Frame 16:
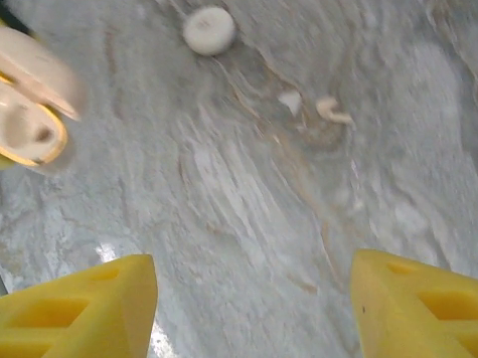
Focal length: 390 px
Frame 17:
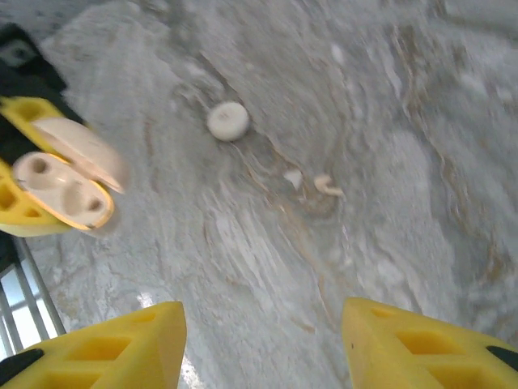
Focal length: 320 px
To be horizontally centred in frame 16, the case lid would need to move right.
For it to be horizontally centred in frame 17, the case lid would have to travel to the right.
